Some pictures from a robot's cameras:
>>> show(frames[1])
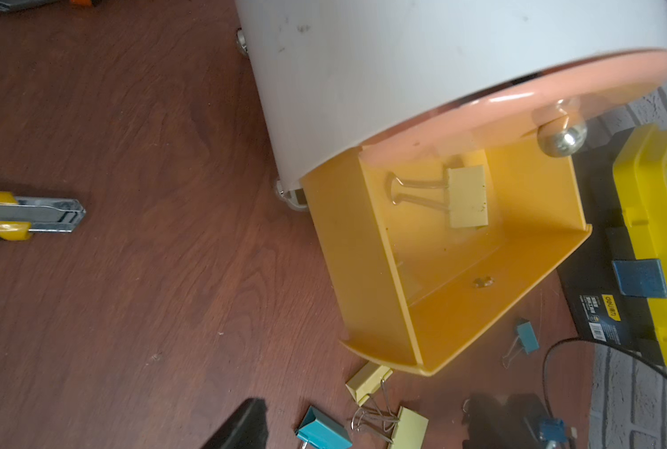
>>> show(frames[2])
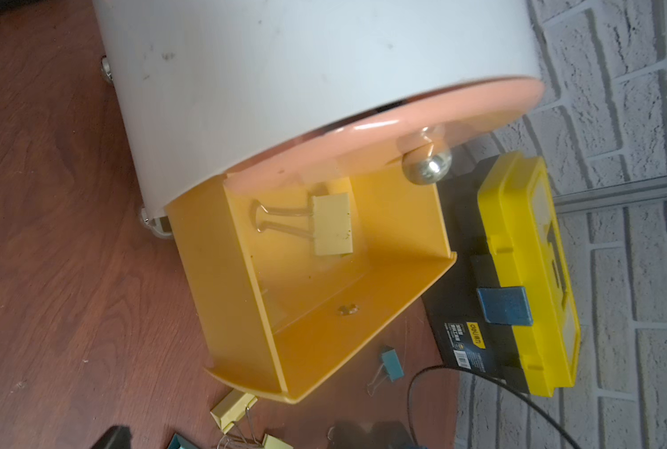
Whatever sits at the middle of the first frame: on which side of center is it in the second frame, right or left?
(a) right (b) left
b
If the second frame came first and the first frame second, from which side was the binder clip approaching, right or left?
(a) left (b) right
a
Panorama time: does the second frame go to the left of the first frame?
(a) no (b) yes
a
